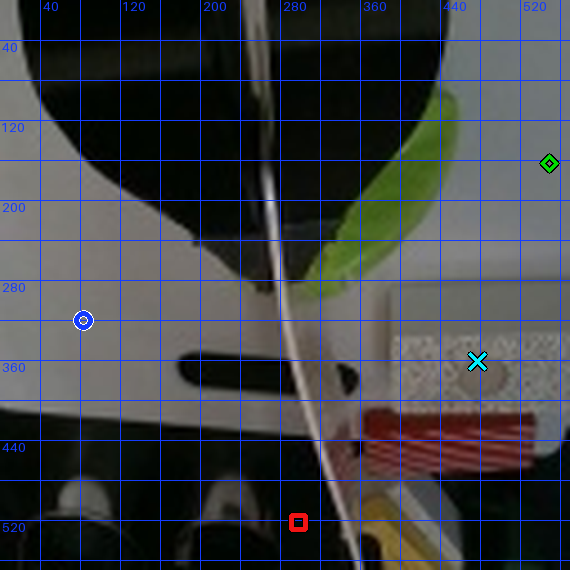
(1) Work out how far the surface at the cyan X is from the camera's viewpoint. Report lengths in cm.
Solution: Around 28.6 cm.
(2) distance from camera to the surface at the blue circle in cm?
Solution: Around 32.3 cm.
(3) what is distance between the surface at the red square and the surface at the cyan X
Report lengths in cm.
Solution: Around 17.9 cm.
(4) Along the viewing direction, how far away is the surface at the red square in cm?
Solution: Around 42.6 cm.
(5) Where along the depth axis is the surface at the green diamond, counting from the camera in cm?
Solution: Around 25.7 cm.
